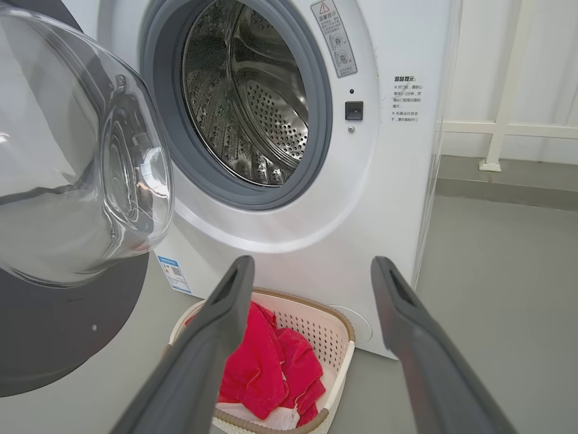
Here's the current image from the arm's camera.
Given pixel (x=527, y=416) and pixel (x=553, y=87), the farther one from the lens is pixel (x=553, y=87).
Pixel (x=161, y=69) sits 46cm from the camera.
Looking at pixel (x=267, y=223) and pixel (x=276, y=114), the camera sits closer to pixel (x=267, y=223).
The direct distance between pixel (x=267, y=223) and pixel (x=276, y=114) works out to 38cm.
